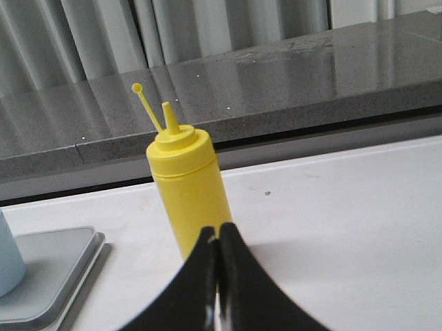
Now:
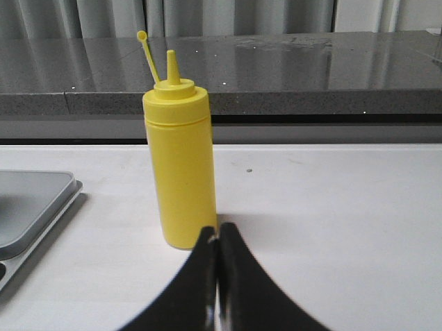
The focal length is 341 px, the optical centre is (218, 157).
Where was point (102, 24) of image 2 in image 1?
[104, 63]
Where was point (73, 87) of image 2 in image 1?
[83, 138]
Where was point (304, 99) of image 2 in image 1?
[311, 111]
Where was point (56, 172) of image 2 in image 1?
[78, 227]
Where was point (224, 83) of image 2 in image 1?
[228, 108]
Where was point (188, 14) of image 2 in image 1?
[184, 38]
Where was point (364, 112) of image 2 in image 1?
[376, 114]
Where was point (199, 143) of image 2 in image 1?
[208, 188]
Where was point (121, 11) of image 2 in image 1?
[120, 48]
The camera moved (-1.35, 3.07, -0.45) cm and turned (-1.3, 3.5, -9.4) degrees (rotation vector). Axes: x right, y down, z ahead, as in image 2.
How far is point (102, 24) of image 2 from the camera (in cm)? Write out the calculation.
Same point in image 1: (104, 63)
Lens distortion: small
Corrected for the turn = (104, 63) rotated by (1.3, -3.5, 9.4) degrees = (98, 33)
Shift in y = 33 - 24 = 9 px, too small to triangulate
Depth by eye ≈ 114.2 cm
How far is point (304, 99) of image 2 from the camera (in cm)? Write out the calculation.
Same point in image 1: (311, 111)
Lens distortion: small
Corrected for the turn = (311, 111) rotated by (1.3, -3.5, 9.4) degrees = (296, 118)
Shift in y = 118 - 99 = 19 px
Pixels from centre = 118 - 157 = -39 px
Depth = (focal length × move down - pixels from centre × move ahead) / shift = (341 × 3.07 - (-39) × (-0.45)) / 19 = (1046.87 - 17.55) / 19 = 1029.32 / 19 = 54.2 cm
